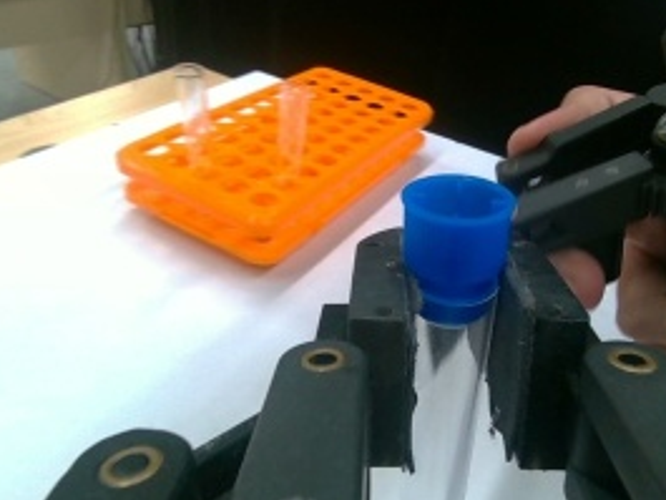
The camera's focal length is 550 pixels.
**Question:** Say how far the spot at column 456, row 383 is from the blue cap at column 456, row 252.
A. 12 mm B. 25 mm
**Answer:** B

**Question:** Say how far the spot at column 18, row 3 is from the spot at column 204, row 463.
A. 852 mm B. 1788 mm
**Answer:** B

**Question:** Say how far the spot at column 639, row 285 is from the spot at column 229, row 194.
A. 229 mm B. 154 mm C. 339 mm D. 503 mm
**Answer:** A

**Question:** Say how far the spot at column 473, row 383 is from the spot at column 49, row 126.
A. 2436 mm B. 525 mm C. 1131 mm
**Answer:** B

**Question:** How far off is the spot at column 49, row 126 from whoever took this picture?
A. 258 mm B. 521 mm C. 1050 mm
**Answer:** B

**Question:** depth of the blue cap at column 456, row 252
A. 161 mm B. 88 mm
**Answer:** B

